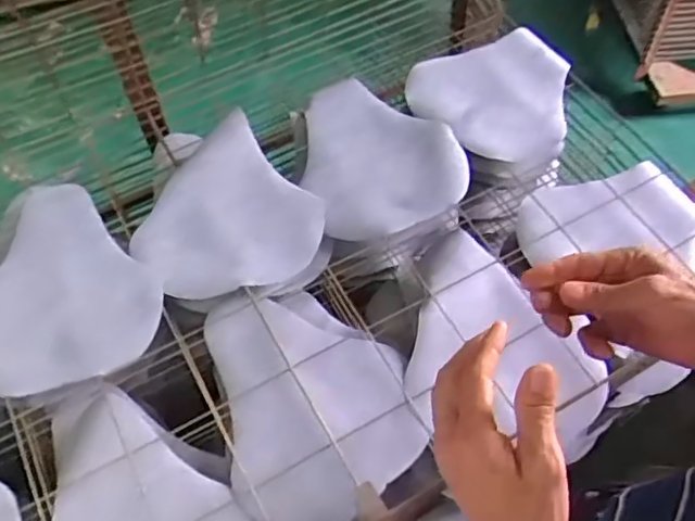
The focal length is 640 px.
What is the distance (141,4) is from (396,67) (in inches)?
19.98

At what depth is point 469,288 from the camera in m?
0.814

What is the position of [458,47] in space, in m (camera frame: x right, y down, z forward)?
(0.197, -0.378, 1.133)

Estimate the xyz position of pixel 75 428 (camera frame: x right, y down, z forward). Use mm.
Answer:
(-328, 202, 773)

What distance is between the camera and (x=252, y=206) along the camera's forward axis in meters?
0.878

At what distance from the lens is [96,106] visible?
3.124 feet

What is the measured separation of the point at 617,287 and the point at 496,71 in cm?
64.7

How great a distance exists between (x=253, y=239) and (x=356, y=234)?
5.44 inches

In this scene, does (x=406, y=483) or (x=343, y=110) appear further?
(x=343, y=110)

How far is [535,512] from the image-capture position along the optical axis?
377 mm

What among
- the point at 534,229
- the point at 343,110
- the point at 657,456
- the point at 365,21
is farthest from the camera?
the point at 657,456

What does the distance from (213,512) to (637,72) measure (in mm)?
2166

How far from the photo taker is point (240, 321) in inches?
31.19

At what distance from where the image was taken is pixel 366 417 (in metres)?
0.728

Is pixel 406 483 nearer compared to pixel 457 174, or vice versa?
pixel 406 483

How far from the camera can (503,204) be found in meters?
0.973

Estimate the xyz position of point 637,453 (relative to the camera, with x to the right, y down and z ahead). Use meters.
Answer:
(0.653, 0.433, 1.440)

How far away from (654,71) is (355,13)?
151.4 centimetres

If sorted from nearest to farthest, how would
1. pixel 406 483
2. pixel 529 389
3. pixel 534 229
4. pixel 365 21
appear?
pixel 529 389 → pixel 406 483 → pixel 534 229 → pixel 365 21

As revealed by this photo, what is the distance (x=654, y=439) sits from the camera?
1.428 m

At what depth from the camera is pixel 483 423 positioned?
398mm

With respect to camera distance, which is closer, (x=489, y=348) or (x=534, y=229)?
(x=489, y=348)

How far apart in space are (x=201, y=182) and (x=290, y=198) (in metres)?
0.124
